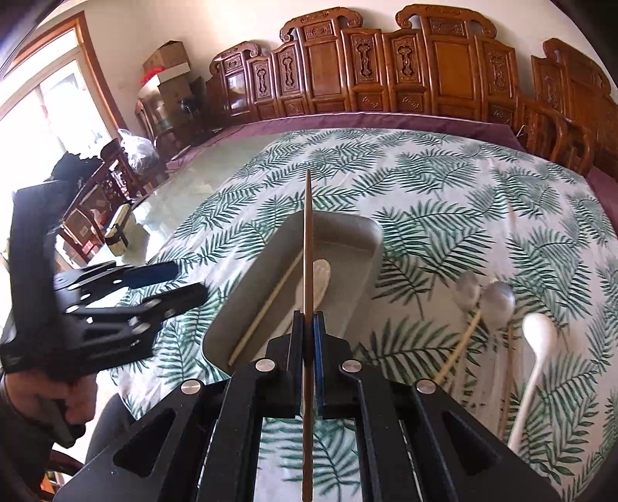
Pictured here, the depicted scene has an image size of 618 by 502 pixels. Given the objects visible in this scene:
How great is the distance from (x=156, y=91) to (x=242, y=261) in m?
1.871

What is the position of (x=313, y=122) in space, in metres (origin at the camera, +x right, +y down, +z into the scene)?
(0.028, -0.701, 1.060)

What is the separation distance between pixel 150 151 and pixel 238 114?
0.733m

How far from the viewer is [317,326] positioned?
4.23 inches

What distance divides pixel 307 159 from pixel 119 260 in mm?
531

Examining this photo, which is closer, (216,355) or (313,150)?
(216,355)

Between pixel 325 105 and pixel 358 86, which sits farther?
pixel 325 105

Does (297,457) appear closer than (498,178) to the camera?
Yes

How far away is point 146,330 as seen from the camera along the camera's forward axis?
0.104 meters

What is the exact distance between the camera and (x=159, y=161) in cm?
140.2

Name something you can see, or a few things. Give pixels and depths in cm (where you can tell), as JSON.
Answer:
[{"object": "grey tray", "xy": [247, 309], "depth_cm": 24.9}, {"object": "white spoon", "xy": [537, 348]}, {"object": "brown chopstick", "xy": [308, 239]}]

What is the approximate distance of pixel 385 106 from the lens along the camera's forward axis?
39.02 inches

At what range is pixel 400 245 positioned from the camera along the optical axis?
287 millimetres

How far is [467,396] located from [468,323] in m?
0.077

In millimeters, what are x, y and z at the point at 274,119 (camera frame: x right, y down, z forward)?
(-207, -893, 1311)

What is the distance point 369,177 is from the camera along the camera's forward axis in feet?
1.315

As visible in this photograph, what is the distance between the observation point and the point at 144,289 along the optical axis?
1.167ft

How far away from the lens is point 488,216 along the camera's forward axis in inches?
10.91
